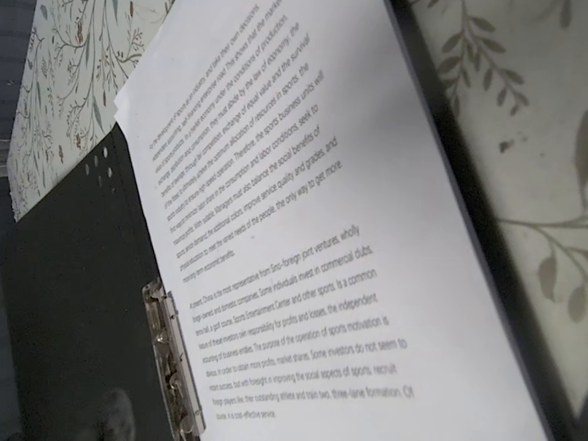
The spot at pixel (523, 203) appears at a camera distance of 95mm.
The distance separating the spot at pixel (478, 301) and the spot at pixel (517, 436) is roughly 30mm.
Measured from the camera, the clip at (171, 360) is 274mm away.
